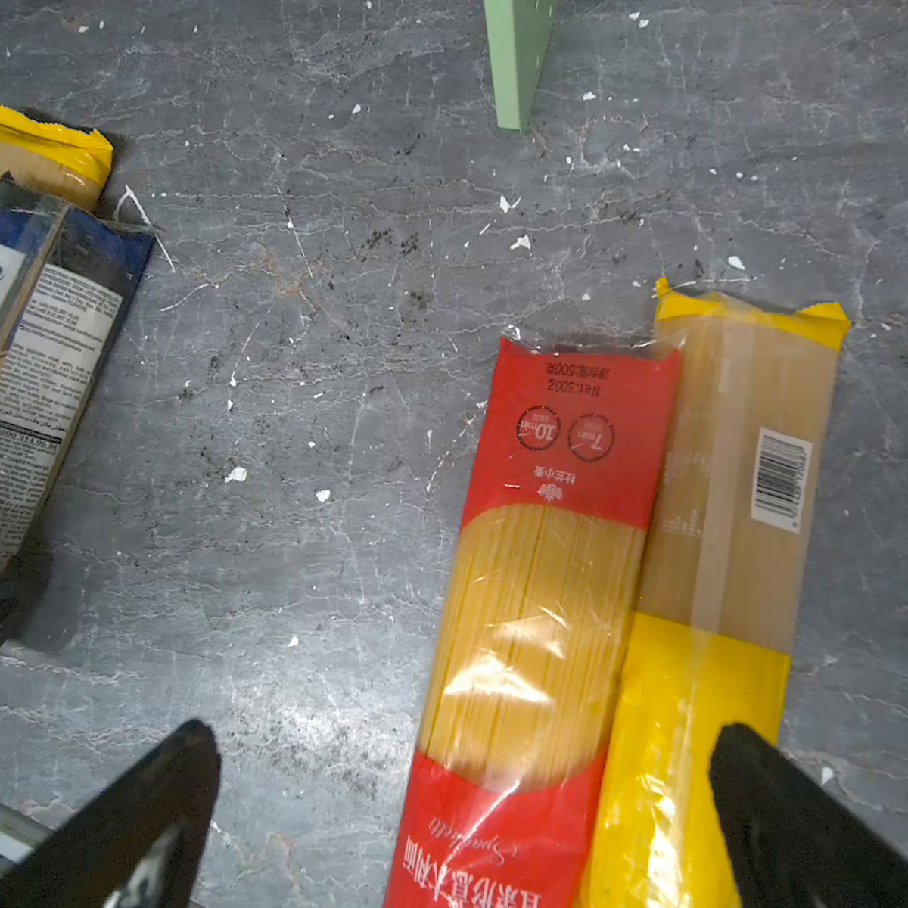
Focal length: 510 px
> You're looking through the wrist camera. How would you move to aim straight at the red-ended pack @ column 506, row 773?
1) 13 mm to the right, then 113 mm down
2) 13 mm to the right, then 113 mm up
1
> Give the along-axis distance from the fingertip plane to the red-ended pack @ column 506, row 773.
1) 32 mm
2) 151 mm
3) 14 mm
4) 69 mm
4
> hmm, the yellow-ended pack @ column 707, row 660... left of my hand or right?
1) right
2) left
1
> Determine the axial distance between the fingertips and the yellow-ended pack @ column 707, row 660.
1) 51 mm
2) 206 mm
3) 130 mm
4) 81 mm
4
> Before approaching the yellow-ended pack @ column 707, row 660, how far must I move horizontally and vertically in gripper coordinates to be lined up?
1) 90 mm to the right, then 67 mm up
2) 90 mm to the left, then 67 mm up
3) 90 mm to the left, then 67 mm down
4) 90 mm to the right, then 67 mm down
4
